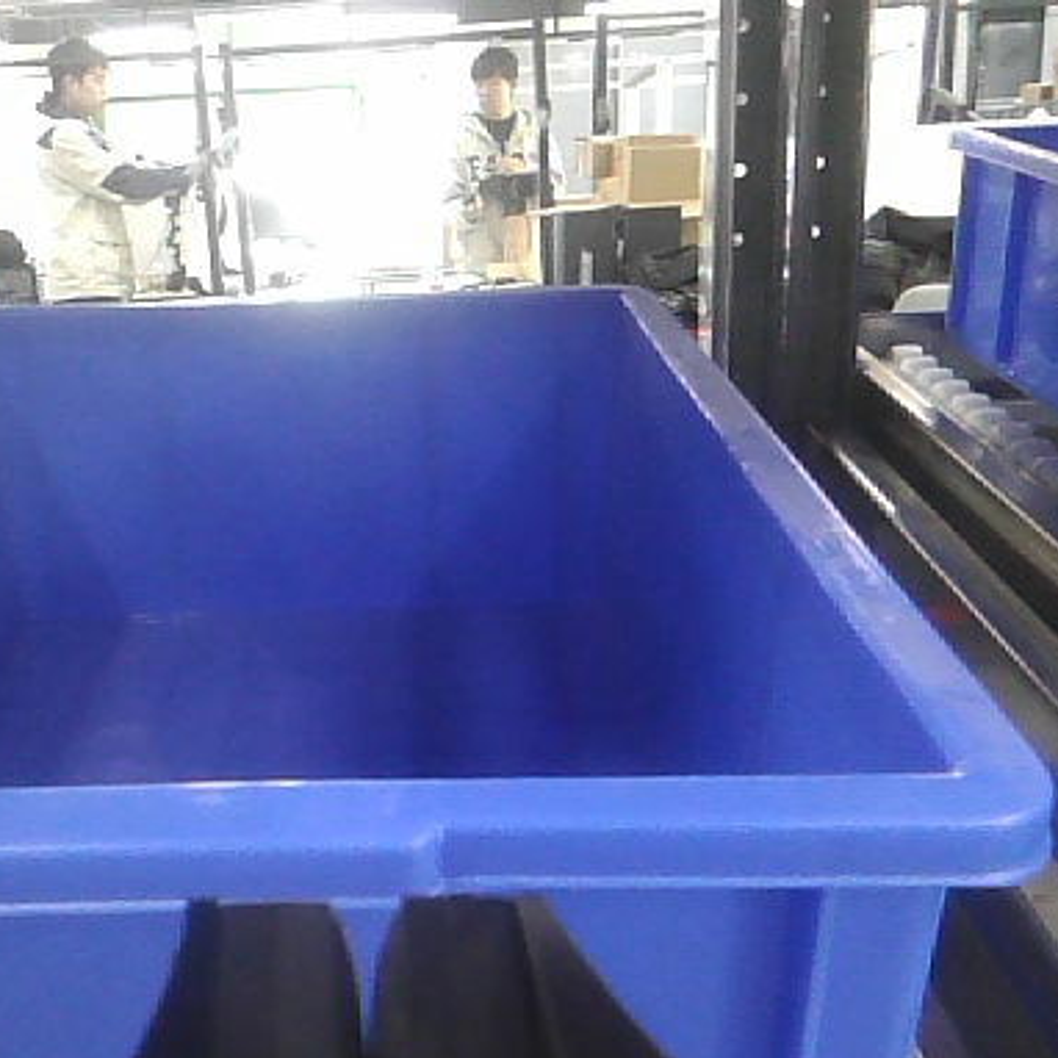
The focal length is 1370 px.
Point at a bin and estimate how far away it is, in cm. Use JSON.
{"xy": [1042, 234], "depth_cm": 95.7}
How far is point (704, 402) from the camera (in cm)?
49.5
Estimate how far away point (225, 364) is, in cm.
68.7
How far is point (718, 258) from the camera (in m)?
1.014
